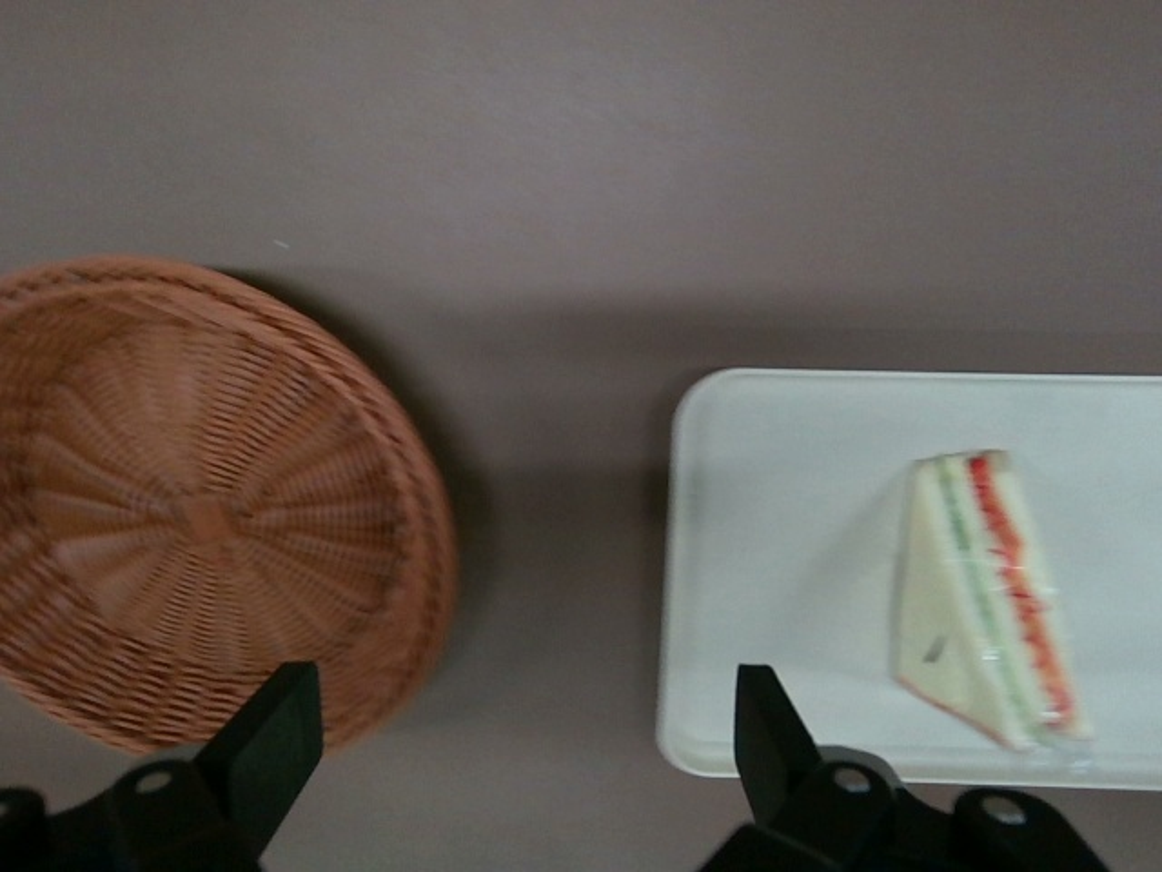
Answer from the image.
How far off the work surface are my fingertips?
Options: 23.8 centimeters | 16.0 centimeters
23.8 centimeters
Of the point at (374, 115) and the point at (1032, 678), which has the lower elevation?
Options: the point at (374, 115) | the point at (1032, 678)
the point at (374, 115)
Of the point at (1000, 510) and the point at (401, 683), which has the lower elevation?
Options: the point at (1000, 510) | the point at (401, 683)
the point at (1000, 510)
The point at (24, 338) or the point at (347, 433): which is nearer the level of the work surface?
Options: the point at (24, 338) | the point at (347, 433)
the point at (347, 433)
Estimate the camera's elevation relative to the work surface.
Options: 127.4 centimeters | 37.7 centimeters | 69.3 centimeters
37.7 centimeters
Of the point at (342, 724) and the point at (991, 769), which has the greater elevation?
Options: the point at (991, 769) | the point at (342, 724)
the point at (342, 724)
